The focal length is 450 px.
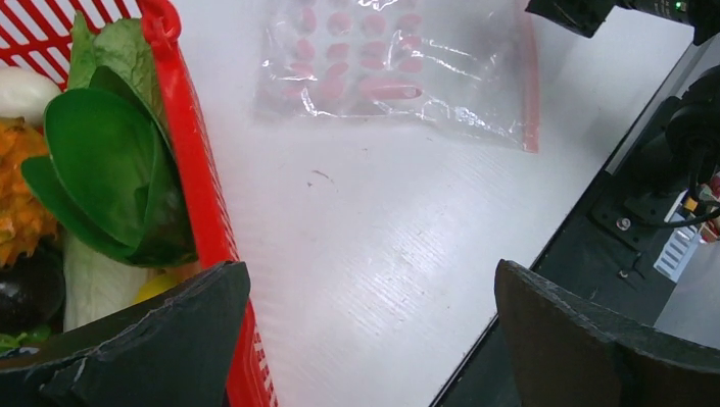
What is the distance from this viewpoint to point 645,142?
0.503 metres

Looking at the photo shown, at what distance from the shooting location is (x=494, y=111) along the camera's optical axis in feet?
1.668

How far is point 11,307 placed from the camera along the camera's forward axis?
0.320 m

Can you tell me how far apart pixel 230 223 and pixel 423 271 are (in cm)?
20.4

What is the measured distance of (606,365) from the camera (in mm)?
75

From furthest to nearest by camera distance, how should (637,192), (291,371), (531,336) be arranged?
(637,192)
(291,371)
(531,336)

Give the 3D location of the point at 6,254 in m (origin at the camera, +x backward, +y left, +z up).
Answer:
(-0.291, 0.230, -0.033)

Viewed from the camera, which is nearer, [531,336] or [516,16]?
[531,336]

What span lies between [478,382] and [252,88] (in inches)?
15.47

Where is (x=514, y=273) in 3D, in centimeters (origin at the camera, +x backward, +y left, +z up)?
(-12.7, -4.5, -2.1)

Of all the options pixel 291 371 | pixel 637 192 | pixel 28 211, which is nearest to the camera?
pixel 28 211

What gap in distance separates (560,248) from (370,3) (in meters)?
0.364

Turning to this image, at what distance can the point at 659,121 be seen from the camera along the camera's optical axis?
0.512 m

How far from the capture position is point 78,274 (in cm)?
34.7

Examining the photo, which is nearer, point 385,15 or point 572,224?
point 572,224

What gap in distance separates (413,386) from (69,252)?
1.043ft

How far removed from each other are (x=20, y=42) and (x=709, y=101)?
61.2 centimetres

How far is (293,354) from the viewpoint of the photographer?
423 mm

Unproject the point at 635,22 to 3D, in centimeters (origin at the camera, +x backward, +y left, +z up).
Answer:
(-55.7, -35.2, 23.0)

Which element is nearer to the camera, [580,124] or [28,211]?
[28,211]

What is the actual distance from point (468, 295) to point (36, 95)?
40.8 cm

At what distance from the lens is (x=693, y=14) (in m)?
0.322

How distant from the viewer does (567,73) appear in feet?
1.733
